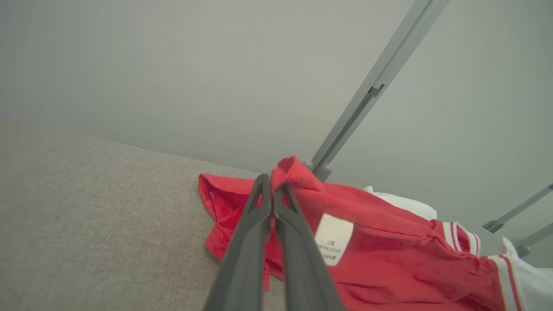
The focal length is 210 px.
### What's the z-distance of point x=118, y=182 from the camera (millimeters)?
189 millimeters.

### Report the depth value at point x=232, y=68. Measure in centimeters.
Roughly 40.0 centimeters from the viewpoint.

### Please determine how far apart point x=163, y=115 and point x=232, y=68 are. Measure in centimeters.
Roughly 17.6 centimeters in a straight line.

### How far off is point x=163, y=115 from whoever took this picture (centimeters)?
44.2 centimeters.

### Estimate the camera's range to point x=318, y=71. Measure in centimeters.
Looks like 42.1 centimeters.

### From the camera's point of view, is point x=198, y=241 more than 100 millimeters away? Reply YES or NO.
YES

